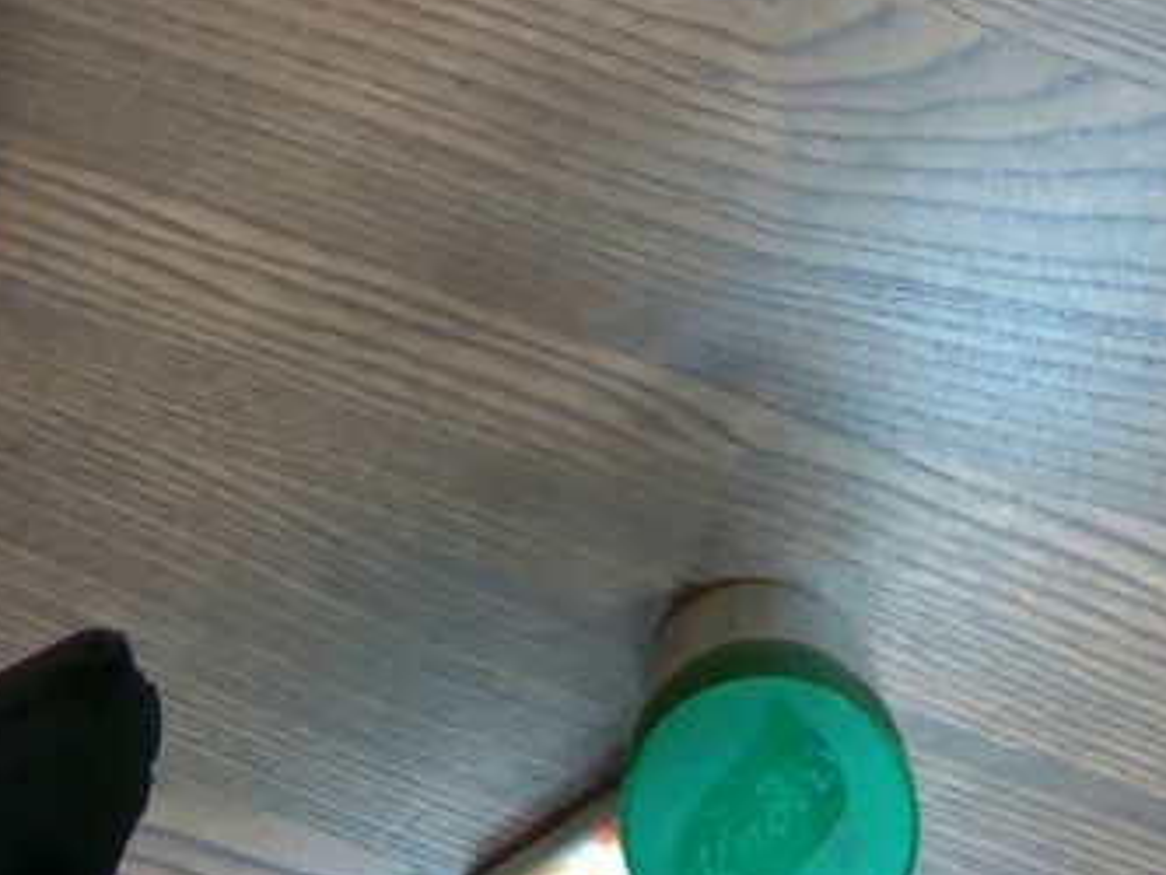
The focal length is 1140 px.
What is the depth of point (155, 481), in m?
0.331
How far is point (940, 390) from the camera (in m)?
0.327
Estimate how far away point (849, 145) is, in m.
0.328
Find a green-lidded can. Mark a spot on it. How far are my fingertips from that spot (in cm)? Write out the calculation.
Where the fingertips would meet: pixel (692, 699), depth ≈ 9.5 cm
Green-lidded can: pixel (765, 785), depth ≈ 24.3 cm
Forward = object depth - fingertip depth = 24.3 - 9.5 = 14.8 cm
Right of the fingertips ≈ 1.4 cm
Down from the fingertips ≈ 7.1 cm
Distance = √(forward² + right² + down²) = √(14.8² + 1.4² + 7.1²) = 16.5 cm
